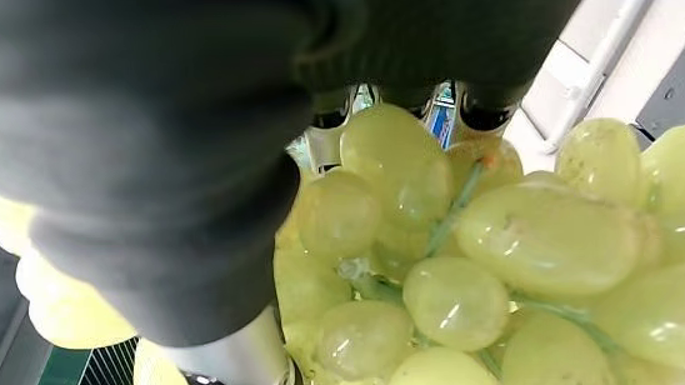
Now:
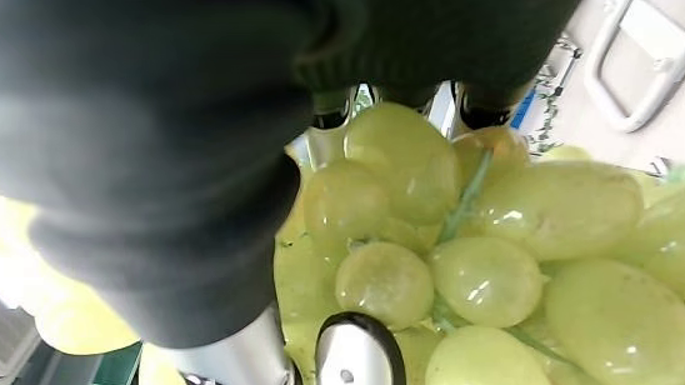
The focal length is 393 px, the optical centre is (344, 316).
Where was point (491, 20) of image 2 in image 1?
on the gripper
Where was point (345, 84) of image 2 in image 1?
on the gripper
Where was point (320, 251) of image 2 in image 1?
moved
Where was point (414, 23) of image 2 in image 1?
on the gripper
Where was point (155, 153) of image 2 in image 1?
on the gripper
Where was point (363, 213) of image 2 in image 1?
moved
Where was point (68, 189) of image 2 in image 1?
on the gripper
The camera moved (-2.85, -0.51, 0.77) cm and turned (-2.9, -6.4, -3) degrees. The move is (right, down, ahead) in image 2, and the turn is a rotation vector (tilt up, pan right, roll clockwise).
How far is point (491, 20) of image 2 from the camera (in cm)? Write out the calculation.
Same point in image 1: it moves with the camera, so can't triangulate
Estimated depth ≈ 6.4 cm
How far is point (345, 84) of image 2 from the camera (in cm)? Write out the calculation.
Same point in image 1: it moves with the camera, so can't triangulate
Estimated depth ≈ 7.3 cm
